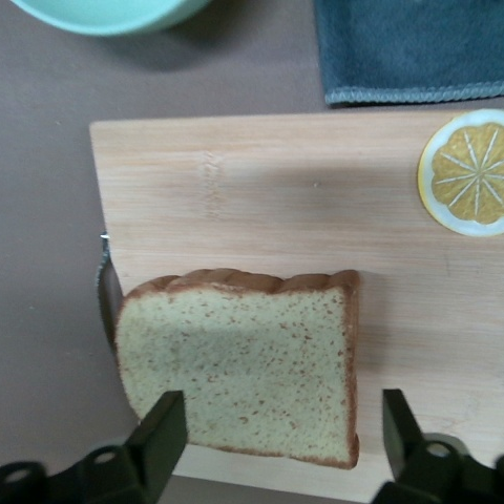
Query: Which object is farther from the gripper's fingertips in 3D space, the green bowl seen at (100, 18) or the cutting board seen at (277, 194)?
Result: The green bowl.
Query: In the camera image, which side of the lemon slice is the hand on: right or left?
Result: Left.
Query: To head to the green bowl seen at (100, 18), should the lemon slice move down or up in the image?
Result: Up.
